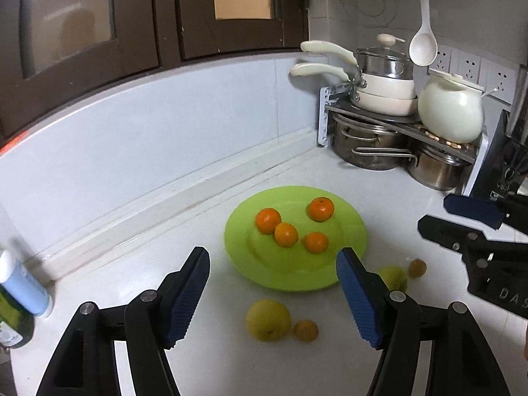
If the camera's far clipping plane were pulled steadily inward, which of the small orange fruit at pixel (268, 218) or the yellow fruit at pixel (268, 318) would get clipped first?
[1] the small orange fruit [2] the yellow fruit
[1] the small orange fruit
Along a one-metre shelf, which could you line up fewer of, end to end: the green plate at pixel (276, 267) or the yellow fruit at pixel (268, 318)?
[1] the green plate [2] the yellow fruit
[1] the green plate
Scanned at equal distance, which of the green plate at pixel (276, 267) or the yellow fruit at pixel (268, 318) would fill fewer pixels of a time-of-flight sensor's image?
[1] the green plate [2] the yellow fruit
[2] the yellow fruit
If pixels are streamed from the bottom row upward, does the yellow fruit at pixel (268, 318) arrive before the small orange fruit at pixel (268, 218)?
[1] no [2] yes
[2] yes
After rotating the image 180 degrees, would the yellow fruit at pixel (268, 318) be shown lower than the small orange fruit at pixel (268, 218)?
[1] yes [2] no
[2] no
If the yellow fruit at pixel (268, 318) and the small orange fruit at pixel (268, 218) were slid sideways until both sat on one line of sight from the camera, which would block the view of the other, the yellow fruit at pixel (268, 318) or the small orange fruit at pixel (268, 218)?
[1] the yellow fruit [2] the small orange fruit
[1] the yellow fruit
